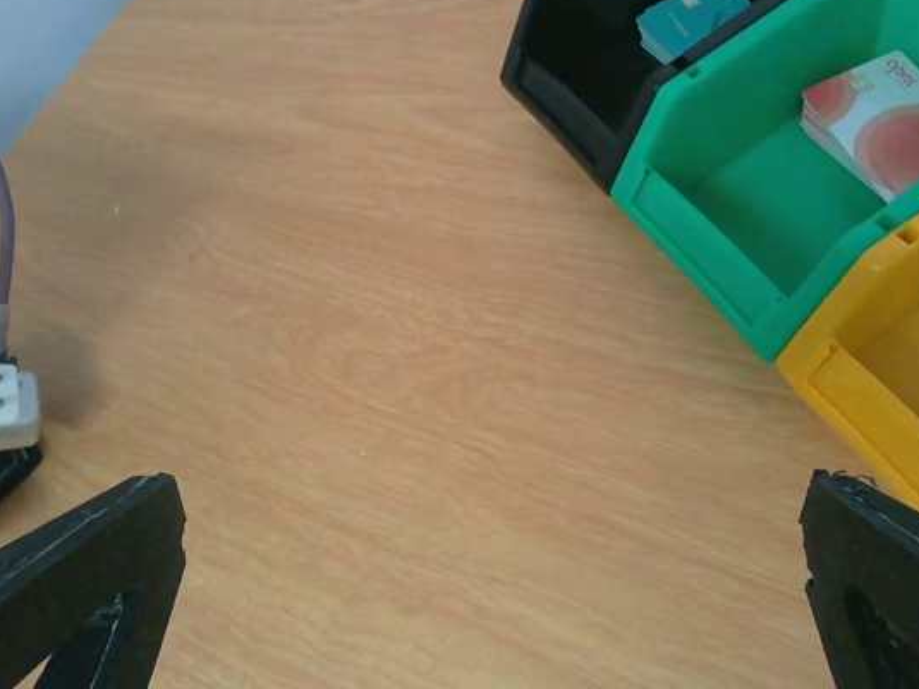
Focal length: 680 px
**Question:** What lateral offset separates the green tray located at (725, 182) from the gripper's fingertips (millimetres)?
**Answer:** My estimate is 128 millimetres to the right.

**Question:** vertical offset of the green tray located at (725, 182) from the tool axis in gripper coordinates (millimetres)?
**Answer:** Move the gripper 45 millimetres down.

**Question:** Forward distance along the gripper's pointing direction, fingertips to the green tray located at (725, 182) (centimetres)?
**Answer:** 28.4 centimetres from the fingertips.

